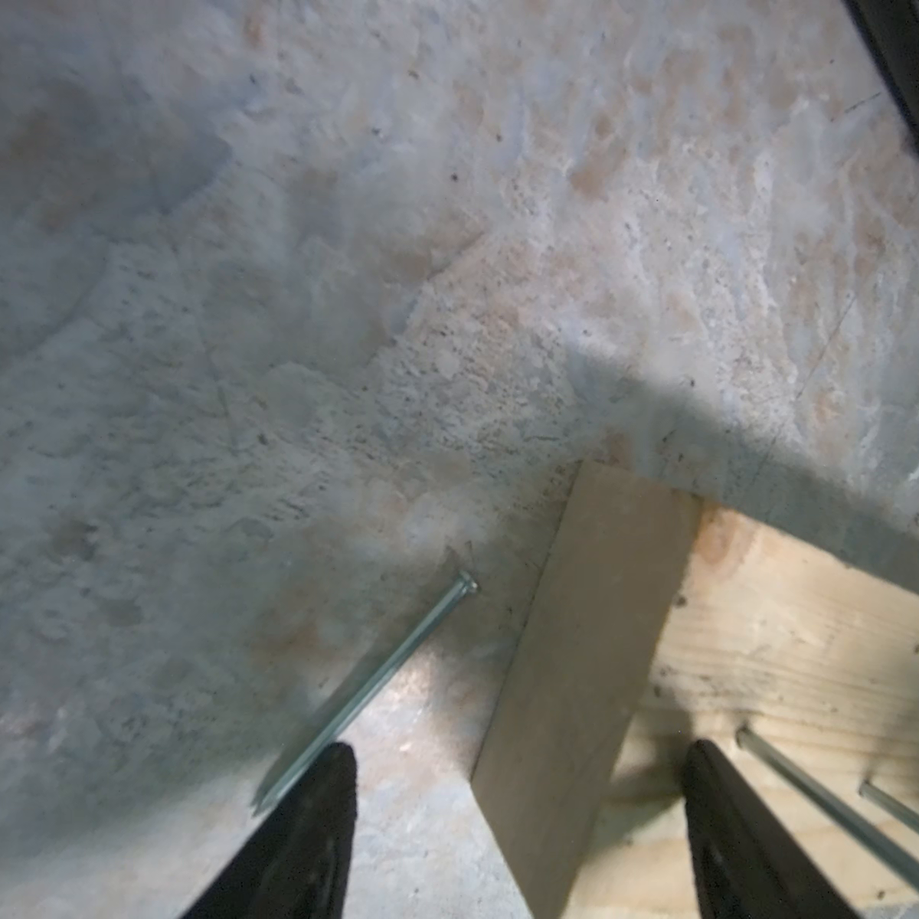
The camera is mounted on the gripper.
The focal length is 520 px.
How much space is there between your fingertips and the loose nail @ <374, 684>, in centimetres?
approximately 3.2 cm

